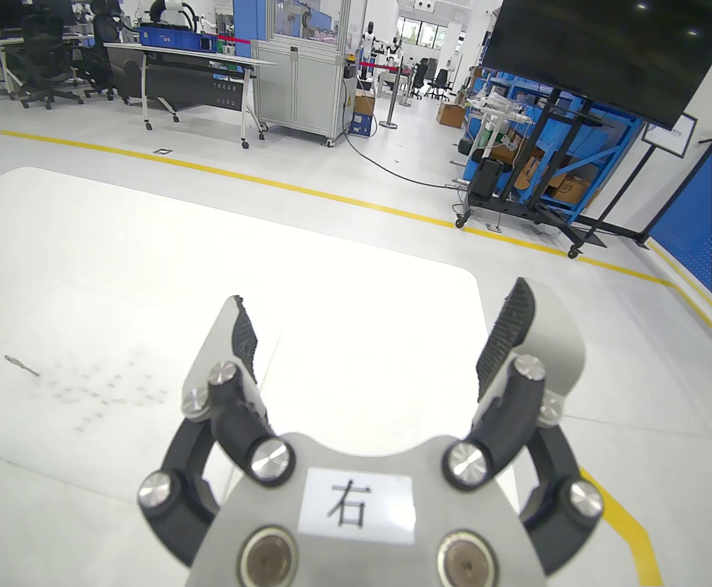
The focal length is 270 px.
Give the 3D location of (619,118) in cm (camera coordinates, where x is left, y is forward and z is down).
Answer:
(-196.8, 191.4, -123.7)

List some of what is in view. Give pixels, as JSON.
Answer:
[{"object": "thin metal key", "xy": [22, 366]}]

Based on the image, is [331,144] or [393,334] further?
[331,144]

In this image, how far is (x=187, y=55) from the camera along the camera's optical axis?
7.400ft

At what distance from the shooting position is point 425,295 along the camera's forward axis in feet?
1.466

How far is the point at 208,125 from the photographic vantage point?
10.364ft

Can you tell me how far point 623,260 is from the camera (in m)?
2.155

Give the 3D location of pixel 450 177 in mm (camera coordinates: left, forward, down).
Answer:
(-1030, 3145, -1205)

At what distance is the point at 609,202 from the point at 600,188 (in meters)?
0.147

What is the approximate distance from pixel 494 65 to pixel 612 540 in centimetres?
244.2

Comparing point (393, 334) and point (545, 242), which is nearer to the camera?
point (393, 334)

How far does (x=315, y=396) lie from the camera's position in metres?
0.294

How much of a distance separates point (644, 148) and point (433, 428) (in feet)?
10.213

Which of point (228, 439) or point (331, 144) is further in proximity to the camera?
point (331, 144)

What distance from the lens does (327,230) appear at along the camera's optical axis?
6.166 ft

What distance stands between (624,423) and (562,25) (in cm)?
217.3

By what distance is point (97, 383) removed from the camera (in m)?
0.257

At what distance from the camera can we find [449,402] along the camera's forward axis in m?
0.313
